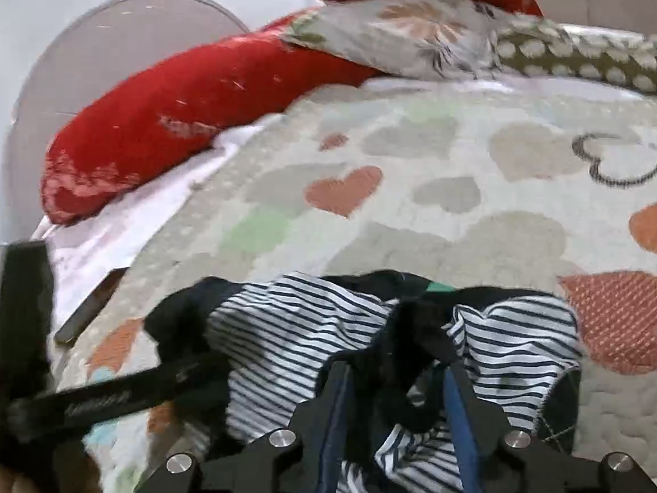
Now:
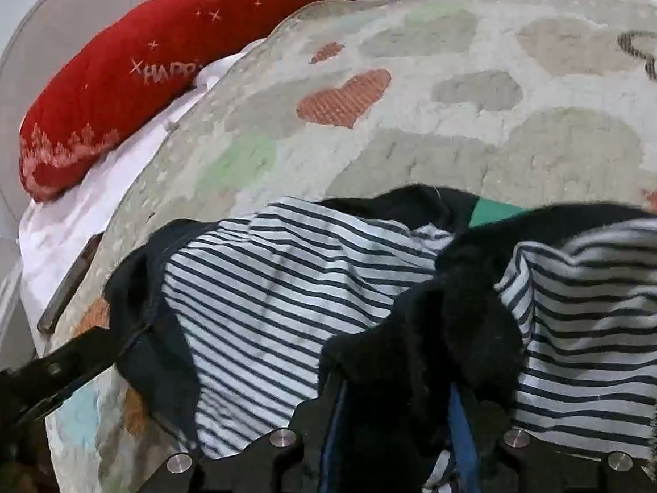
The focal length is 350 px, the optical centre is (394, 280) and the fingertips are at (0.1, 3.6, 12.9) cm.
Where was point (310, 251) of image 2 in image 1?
[312, 311]
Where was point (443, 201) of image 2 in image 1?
[406, 282]
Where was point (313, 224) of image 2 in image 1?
[315, 292]
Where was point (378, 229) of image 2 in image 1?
[360, 299]
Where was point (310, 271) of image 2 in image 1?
[312, 324]
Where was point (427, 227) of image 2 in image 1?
[393, 300]
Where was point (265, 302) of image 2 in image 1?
[281, 340]
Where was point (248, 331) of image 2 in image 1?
[267, 363]
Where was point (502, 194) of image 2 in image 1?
[450, 279]
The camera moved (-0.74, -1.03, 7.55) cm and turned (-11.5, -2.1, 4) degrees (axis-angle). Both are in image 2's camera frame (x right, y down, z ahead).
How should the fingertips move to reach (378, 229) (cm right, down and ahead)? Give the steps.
In image 1: (360, 299)
Lens distortion: small
With the camera's turn undone = (360, 299) rotated by (11.5, 2.1, -4) degrees = (372, 230)
Shift in x = 372 - 378 = -6 px, too small to triangulate
Estimated depth ≈ 14.6 cm
Right of the camera = (x - centre x) · depth / focal length = (378 - 394) · 14.6 / 350 = -0.7 cm
Down from the camera = (y - centre y) · depth / focal length = (229 - 280) · 14.6 / 350 = -2.1 cm
Offset = (right, down, depth) - fingertips = (-0.7, -2.1, 14.6) - (0.1, 3.6, 12.9) = (-0.8, -5.7, 1.7) cm
Would closing now pinch that exact spot? no
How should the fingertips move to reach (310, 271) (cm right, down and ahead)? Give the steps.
In image 1: (312, 324)
Lens distortion: small
With the camera's turn undone = (312, 324) rotated by (11.5, 2.1, -4) degrees = (327, 259)
Shift in x = 327 - 310 = 17 px
Pixels from centre = 327 - 394 = -67 px
Depth = (focal length · move right - pixels from centre · move ahead) / shift = (350 · (-0.74) - (-67) · 7.55) / 17 = (-259 - (-505.85)) / 17 = 246.85 / 17 = 14.5 cm
Right of the camera = (x - centre x) · depth / focal length = (310 - 394) · 14.5 / 350 = -3.5 cm
Down from the camera = (y - centre y) · depth / focal length = (271 - 280) · 14.5 / 350 = -0.4 cm
Offset = (right, down, depth) - fingertips = (-3.5, -0.4, 14.5) - (0.1, 3.6, 12.9) = (-3.6, -4.0, 1.6) cm
Would closing now pinch that exact spot? no
